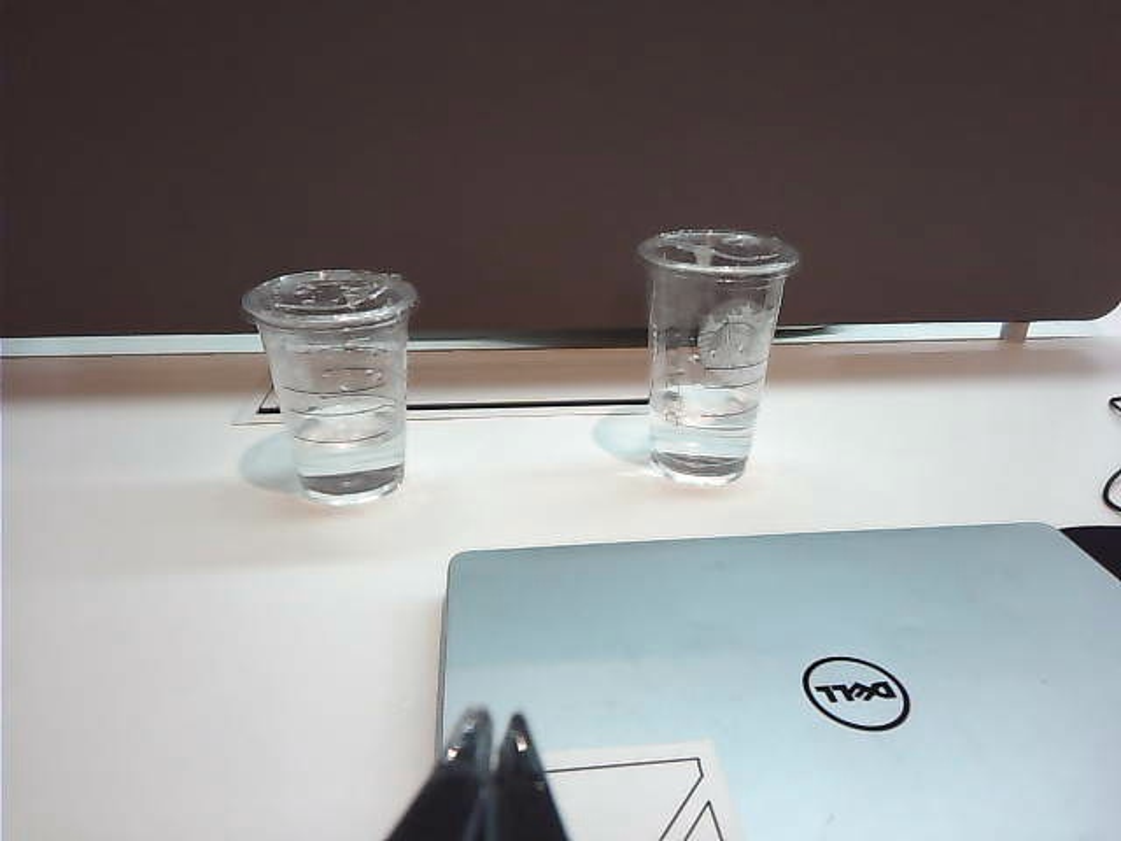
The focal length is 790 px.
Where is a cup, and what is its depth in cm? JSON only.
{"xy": [333, 325], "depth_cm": 42.7}
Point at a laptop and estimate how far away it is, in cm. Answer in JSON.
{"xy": [908, 682], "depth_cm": 32.4}
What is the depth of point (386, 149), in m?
0.644
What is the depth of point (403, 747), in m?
0.314
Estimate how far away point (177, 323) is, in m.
0.696
